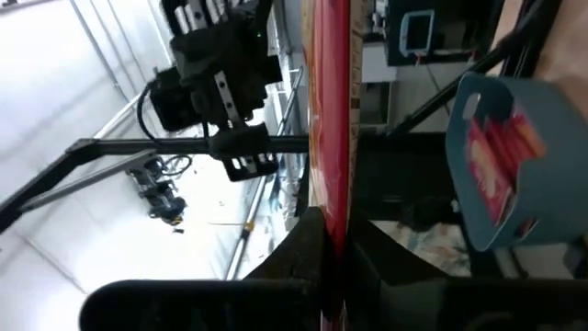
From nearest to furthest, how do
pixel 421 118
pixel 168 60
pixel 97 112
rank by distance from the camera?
1. pixel 421 118
2. pixel 97 112
3. pixel 168 60

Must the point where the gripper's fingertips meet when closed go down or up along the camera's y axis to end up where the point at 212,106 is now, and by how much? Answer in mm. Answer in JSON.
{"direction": "up", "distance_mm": 78}

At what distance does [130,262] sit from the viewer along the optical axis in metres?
2.628

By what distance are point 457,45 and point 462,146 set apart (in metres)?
2.260

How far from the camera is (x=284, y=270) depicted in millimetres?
61

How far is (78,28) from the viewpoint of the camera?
2165mm

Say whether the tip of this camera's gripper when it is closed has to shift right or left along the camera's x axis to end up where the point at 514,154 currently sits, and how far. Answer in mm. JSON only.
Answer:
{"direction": "right", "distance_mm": 317}

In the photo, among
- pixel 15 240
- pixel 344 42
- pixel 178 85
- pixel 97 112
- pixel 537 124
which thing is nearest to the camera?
pixel 344 42

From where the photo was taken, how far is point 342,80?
76 millimetres

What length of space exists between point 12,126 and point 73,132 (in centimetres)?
39.7

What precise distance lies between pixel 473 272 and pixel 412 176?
107.6 centimetres

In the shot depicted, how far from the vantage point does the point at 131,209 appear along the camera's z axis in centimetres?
264.8

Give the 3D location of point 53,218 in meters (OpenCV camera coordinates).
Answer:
(-1.647, 0.344, 2.012)

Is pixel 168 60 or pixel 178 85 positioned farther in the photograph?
pixel 168 60

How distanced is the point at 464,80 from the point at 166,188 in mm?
2700

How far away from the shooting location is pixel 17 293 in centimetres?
181.8

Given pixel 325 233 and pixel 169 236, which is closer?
pixel 325 233

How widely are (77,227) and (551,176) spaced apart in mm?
2675

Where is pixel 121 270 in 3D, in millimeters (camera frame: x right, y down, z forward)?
(-1487, 881, 2533)

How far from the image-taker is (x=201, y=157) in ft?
11.087

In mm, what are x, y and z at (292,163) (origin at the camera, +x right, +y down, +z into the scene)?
(-42, -71, 4577)

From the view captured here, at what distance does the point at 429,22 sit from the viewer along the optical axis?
7.261 ft

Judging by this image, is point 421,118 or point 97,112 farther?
point 97,112

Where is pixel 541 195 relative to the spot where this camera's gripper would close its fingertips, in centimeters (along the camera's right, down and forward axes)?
(27.9, 1.4, 23.8)

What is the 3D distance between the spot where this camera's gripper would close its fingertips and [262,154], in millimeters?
203

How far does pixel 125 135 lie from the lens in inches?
102.58

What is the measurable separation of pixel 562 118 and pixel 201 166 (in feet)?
10.847
